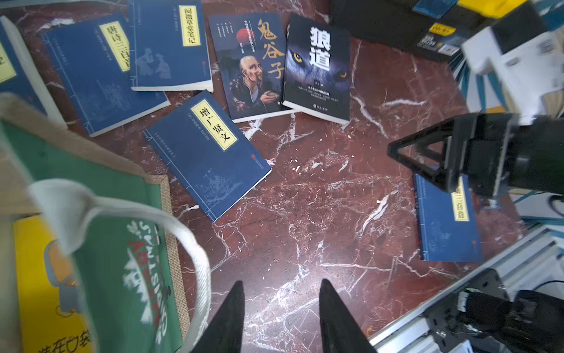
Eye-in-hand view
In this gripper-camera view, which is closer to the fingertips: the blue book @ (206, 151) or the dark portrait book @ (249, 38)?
blue book

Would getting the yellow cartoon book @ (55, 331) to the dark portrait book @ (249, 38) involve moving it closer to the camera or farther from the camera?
farther

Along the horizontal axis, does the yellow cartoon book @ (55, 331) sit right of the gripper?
No

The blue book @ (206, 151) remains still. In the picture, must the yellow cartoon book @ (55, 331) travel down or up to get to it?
up

